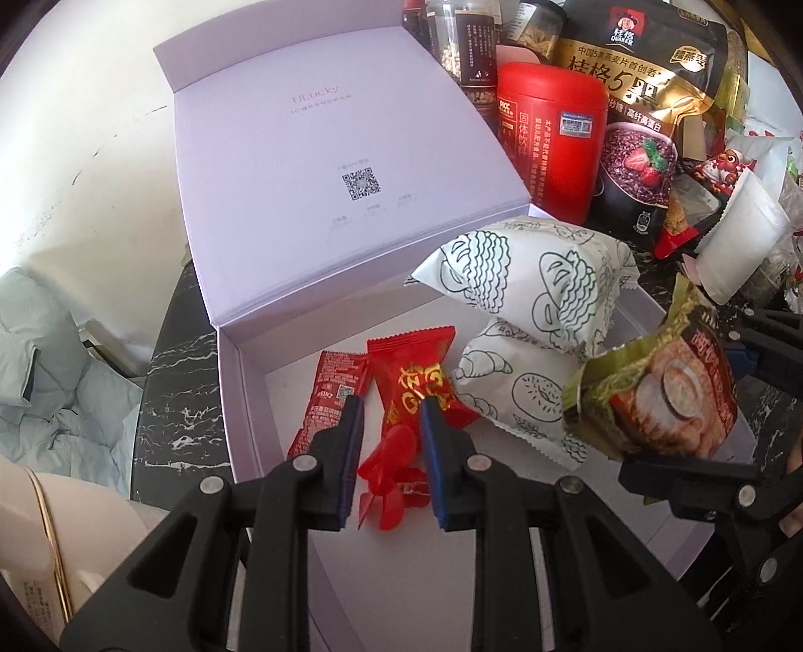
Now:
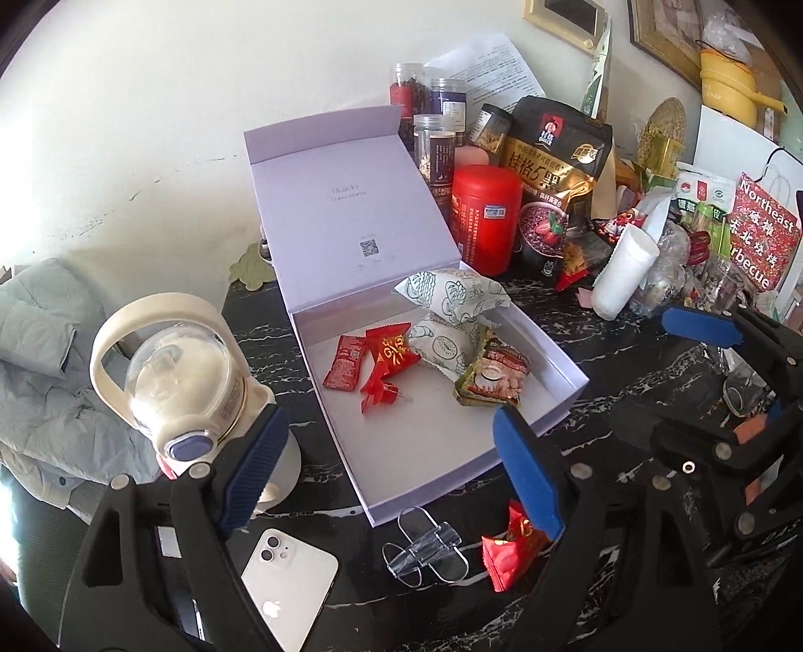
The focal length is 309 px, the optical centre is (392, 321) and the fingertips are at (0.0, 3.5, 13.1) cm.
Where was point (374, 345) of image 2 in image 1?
[383, 374]
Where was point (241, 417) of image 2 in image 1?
out of view
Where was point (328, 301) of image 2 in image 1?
[283, 295]
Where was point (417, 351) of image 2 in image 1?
[477, 404]
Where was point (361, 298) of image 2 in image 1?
[349, 283]
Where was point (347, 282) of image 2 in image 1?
[319, 253]
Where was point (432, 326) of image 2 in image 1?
[510, 350]
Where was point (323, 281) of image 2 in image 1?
[276, 256]
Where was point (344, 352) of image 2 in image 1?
[325, 391]
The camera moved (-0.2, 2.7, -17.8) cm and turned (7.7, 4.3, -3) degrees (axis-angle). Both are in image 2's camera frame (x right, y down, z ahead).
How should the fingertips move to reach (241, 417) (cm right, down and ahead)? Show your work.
In image 1: out of view, so can't triangulate
Estimated depth ≈ 16.5 cm
Right of the camera ≈ -9.2 cm
Down from the camera ≈ 5.8 cm
Offset = (right, down, depth) − fingertips = (-9.2, 5.8, 16.5) − (0.0, 3.5, 13.1) = (-9.2, 2.3, 3.4) cm
Is that point where the fingertips would close? no
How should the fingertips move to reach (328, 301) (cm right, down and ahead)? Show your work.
In image 1: (283, 295)
Lens distortion: small
Without the rotation = (283, 295) rotated by (-7.7, -4.3, 3) degrees = (257, 330)
Parallax in x = 257 − 328 = -71 px
Pixels from centre = 257 − 392 = -135 px
Depth = (focal length × move right − pixels from centre × move ahead) ÷ parallax = (309 × (-0.2) − (-135) × (-17.8)) ÷ (-71) = (-61.8 − 2403) ÷ (-71) = -2464.8 ÷ (-71) = 34.7 cm
Right of the camera = (x − centre x) × depth ÷ focal length = (328 − 392) × 34.7 ÷ 309 = -7.2 cm
Down from the camera = (y − centre y) × depth ÷ focal length = (301 − 321) × 34.7 ÷ 309 = -2.2 cm
Offset = (right, down, depth) − fingertips = (-7.2, -2.2, 34.7) − (0.0, 3.5, 13.1) = (-7.2, -5.7, 21.6) cm
Is that point where the fingertips would close? no
